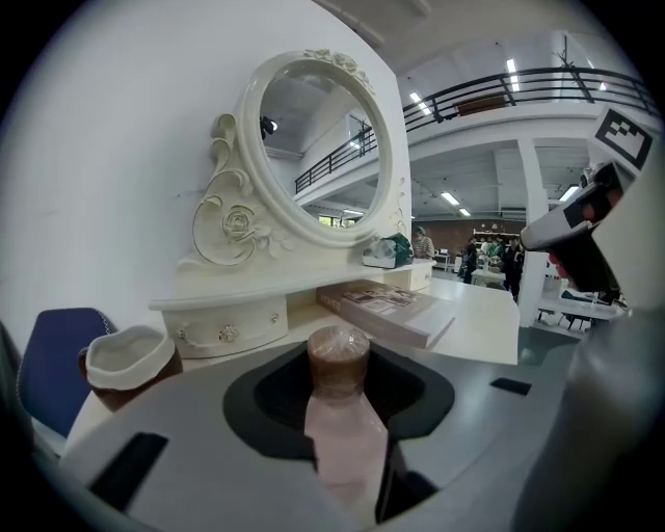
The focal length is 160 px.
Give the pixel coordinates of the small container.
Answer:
(338,421)

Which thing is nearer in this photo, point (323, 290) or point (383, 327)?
point (383, 327)

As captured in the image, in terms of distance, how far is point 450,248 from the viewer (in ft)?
14.271

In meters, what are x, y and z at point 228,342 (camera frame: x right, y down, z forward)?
(-0.133, 0.098, 0.166)

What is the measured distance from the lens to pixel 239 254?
0.878ft

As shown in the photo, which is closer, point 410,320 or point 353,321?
point 410,320

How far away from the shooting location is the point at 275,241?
0.310m

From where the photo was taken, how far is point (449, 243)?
4363mm

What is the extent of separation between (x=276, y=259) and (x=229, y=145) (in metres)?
0.245

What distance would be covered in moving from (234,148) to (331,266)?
335 mm

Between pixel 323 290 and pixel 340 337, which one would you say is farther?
pixel 323 290

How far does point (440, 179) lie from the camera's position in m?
2.898

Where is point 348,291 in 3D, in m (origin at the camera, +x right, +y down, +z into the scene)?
(0.035, 0.059, 0.347)

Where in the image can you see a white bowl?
[127, 357]

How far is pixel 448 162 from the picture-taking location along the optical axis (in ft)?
6.895

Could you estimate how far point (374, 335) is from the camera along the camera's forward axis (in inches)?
9.07

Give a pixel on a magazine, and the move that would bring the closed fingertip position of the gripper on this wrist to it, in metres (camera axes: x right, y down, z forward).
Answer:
(383,312), offset (0.074, 0.023, 0.131)

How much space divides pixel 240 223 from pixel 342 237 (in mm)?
237

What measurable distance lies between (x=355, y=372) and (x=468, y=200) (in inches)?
217.01

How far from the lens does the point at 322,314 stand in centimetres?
31.8
